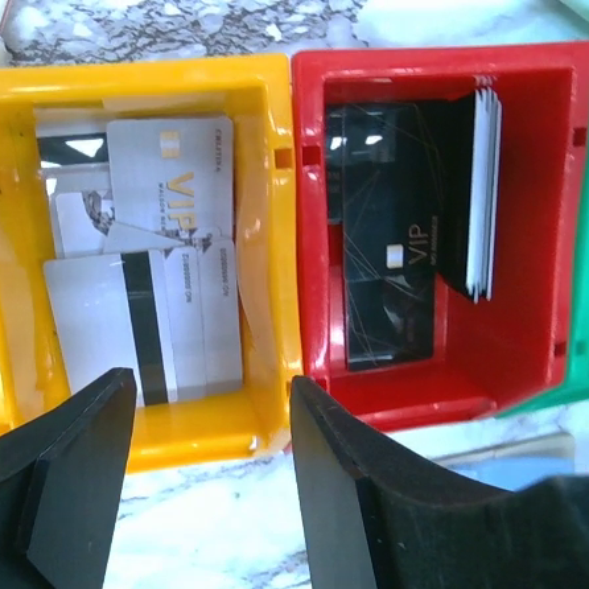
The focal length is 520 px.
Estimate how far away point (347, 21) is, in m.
0.25
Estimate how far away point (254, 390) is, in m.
0.26
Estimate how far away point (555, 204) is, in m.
0.21
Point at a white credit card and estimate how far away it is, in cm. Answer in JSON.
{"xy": [171, 164], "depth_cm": 22.9}
